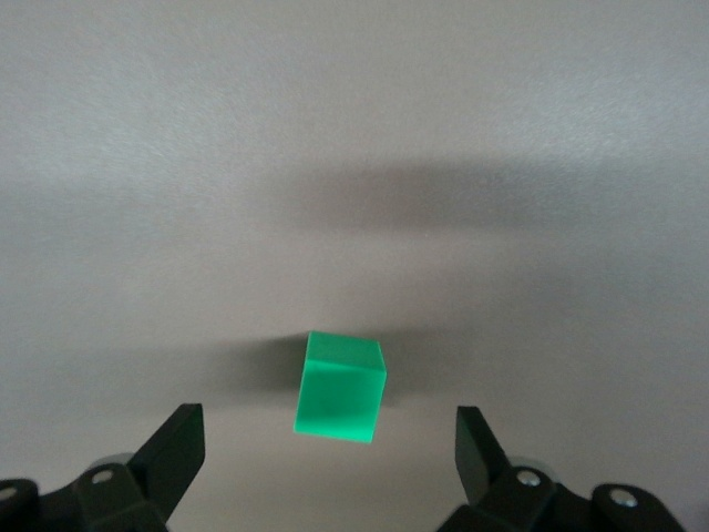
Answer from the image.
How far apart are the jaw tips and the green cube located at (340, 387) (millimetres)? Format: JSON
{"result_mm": 18}
